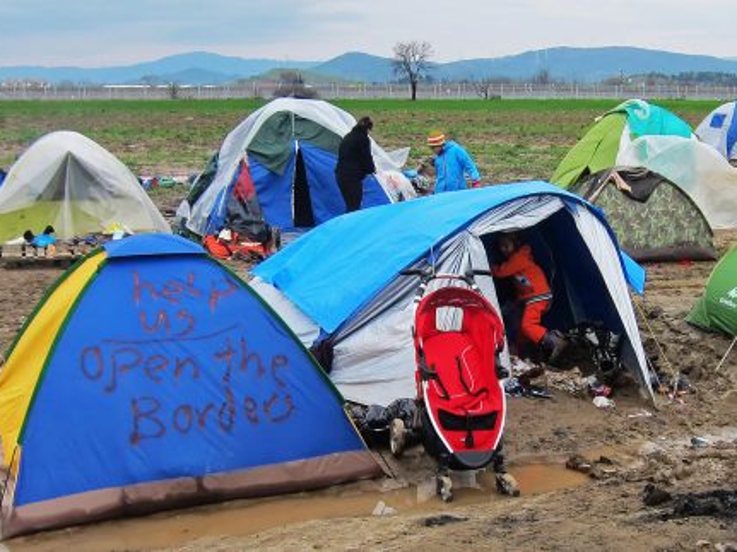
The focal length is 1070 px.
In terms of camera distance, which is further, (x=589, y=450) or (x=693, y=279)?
(x=693, y=279)

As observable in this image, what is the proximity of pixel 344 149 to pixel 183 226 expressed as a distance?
10.3 feet

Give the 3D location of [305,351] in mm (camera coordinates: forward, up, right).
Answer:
(7141, -498, -416)

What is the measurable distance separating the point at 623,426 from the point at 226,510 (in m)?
3.13

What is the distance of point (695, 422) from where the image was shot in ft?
26.5

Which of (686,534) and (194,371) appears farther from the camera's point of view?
(194,371)

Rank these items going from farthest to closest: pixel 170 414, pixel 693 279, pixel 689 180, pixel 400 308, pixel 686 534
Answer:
pixel 689 180 > pixel 693 279 > pixel 400 308 > pixel 170 414 > pixel 686 534

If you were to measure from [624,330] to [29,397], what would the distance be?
184 inches

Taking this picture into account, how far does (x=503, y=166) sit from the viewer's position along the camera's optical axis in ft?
81.4

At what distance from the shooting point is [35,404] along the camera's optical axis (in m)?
6.61

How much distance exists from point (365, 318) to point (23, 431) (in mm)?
2912

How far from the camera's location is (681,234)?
46.2 feet

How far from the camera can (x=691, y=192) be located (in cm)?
1673

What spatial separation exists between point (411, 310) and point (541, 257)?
6.24ft

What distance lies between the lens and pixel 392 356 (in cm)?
838

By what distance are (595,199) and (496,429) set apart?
24.8 ft

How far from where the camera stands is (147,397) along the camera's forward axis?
6.80 meters

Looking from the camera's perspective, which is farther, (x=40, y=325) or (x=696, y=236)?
(x=696, y=236)

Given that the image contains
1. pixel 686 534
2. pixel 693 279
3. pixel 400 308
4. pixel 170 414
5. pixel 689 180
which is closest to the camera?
pixel 686 534

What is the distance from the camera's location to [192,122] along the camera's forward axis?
4359 centimetres

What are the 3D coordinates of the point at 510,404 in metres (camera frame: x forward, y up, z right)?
(8.47, -1.02, 1.13)

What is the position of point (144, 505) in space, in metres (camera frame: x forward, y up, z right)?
(6.56, -1.38, -1.34)

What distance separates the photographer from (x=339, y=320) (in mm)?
8479
